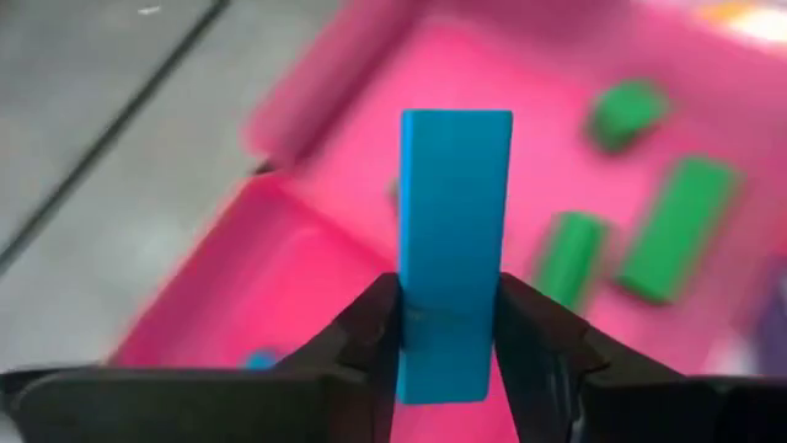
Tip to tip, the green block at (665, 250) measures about 91 mm.
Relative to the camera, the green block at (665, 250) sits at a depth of 218 mm.
